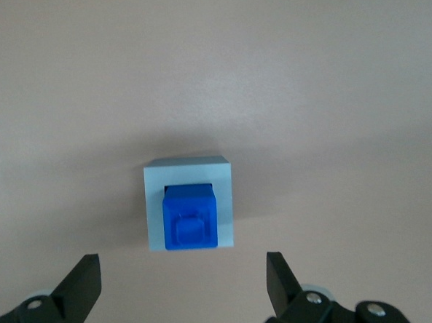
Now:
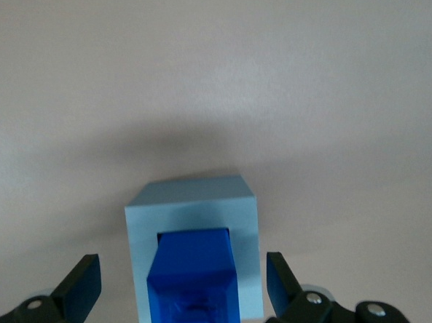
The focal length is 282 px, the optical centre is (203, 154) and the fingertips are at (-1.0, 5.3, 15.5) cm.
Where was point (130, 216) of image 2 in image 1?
[147, 174]
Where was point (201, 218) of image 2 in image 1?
[194, 177]
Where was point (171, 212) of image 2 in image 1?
[174, 173]
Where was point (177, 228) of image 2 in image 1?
[178, 183]
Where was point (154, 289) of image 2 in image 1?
[167, 206]
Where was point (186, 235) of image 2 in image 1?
[184, 186]
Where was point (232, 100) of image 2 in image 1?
[217, 102]
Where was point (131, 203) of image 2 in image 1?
[147, 166]
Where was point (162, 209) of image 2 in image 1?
[168, 170]
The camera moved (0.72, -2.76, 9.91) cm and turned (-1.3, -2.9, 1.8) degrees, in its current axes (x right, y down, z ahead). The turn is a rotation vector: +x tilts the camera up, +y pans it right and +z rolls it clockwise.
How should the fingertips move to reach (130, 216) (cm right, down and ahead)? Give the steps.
In image 1: (147, 174)
Lens distortion: small
With the camera's turn undone = (147, 174) rotated by (1.3, 2.9, -1.8) degrees = (162, 169)
Disparity in y = 169 - 216 = -47 px
Pixels from centre = 169 - 154 = 15 px
Depth = (focal length × move down - pixels from centre × move ahead) / disparity = (282 × (-2.76) - 15 × 9.91) / (-47) = (-778.32 - 148.65) / (-47) = -926.97 / (-47) = 19.7 cm
Right of the camera = (x - centre x) × depth / focal length = (130 - 203) × 19.7 / 282 = -5.1 cm
Down from the camera = (y - centre y) × depth / focal length = (216 - 154) × 19.7 / 282 = 4.3 cm
Offset = (right, down, depth) - fingertips = (-5.1, 4.3, 19.7) - (-1.0, 5.3, 15.5) = (-4.1, -1.0, 4.2) cm
Between the fingers? no
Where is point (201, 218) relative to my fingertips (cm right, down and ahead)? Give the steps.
In image 1: (194, 177)
Lens distortion: small
With the camera's turn undone = (194, 177) rotated by (1.3, 2.9, -1.8) degrees = (209, 171)
Disparity in y = 171 - 218 = -47 px
Pixels from centre = 171 - 154 = 17 px
Depth = (focal length × move down - pixels from centre × move ahead) / disparity = (282 × (-2.76) - 17 × 9.91) / (-47) = (-778.32 - 168.47) / (-47) = -946.79 / (-47) = 20.1 cm
Right of the camera = (x - centre x) × depth / focal length = (201 - 203) × 20.1 / 282 = -0.1 cm
Down from the camera = (y - centre y) × depth / focal length = (218 - 154) × 20.1 / 282 = 4.6 cm
Offset = (right, down, depth) - fingertips = (-0.1, 4.6, 20.1) - (-1.0, 5.3, 15.5) = (0.9, -0.7, 4.6) cm
Between the fingers? no
